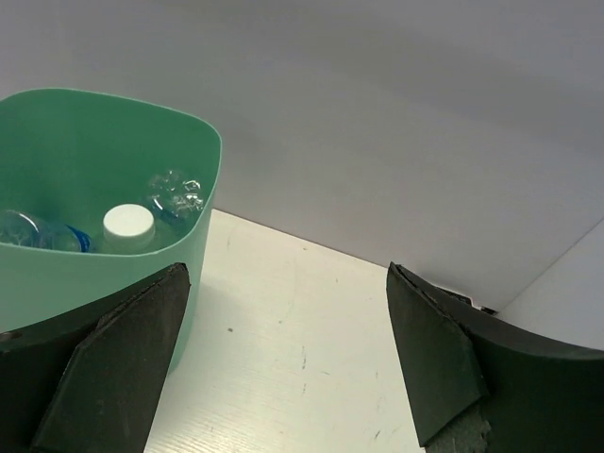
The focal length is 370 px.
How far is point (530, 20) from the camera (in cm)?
39.4
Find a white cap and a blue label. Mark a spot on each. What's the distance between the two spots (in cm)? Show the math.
White cap: at (127, 223), depth ≈ 30.7 cm
Blue label: at (82, 240), depth ≈ 43.1 cm
Gap in the image plane ≈ 11.4 cm
Depth gap = 43.1 − 30.7 = 12.4 cm
Total distance = √(gap in the image plane² + depth gap²) = √(11.4² + 12.4²) = 16.8 cm
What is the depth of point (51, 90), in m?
0.36
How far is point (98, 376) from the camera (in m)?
0.08
